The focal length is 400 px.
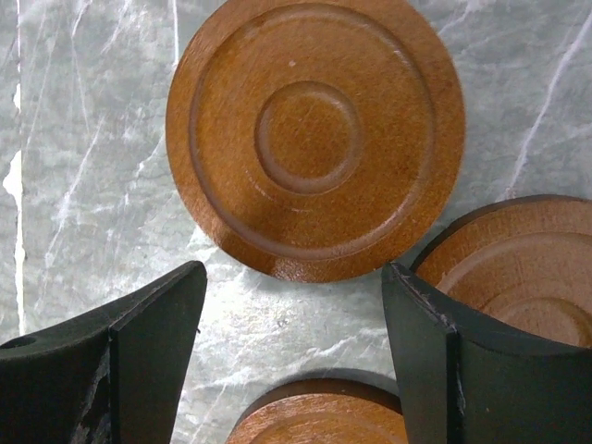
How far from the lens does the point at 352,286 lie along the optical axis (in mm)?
163

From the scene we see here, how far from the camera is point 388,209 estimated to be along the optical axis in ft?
0.474

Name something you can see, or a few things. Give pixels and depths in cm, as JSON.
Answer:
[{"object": "grey desk", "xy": [49, 139], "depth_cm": 18.0}]

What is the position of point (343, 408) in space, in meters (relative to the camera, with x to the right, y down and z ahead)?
(0.020, 0.077, 0.164)

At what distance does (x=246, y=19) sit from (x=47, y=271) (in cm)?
14.8

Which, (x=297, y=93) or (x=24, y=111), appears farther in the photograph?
(x=24, y=111)

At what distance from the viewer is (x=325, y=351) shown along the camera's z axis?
0.562ft

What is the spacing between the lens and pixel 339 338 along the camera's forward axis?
0.553 ft

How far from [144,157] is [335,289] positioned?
0.320 feet

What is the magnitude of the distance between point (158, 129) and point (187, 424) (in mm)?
138

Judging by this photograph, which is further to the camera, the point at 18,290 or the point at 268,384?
the point at 18,290

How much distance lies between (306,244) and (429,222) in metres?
0.046

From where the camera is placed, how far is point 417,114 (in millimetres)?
135

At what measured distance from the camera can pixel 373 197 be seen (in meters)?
0.145

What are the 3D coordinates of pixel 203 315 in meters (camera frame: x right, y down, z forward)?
(-0.041, 0.042, 0.180)

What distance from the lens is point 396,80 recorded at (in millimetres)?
134

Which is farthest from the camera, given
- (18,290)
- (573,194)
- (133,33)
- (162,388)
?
(18,290)

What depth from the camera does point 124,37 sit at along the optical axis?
16.4 centimetres
